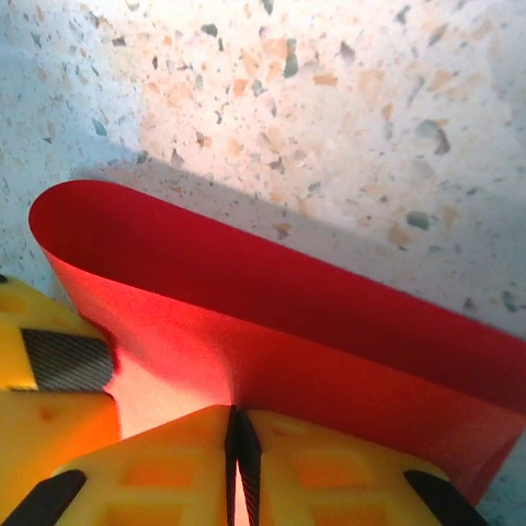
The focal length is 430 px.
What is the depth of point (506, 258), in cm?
5.1
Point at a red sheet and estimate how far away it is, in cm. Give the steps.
Position in the image: (219, 315)
Edges: (65, 287), (507, 454)
Span in the image = √((507 - 65)² + (454 - 287)²) = 472 px
Real span ≈ 9.4 cm
Distance from the camera = focal length × real span / span in the image = 430 × 9.4 / 472 = 8.6 cm
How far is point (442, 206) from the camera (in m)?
0.053
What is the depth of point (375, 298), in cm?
6.2
